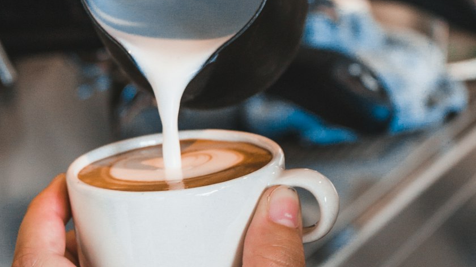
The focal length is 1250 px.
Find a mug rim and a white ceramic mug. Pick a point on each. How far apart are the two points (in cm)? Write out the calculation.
Mug rim: pixel (159, 139), depth ≈ 56.6 cm
White ceramic mug: pixel (179, 239), depth ≈ 46.8 cm
Difference in the image plane ≈ 3.9 cm
Depth difference = 56.6 − 46.8 = 9.8 cm
Total distance = √(difference in the image plane² + depth difference²) = √(3.9² + 9.8²) = 10.5 cm
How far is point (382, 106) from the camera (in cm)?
68.0
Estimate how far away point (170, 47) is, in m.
0.534
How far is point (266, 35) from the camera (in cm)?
50.3
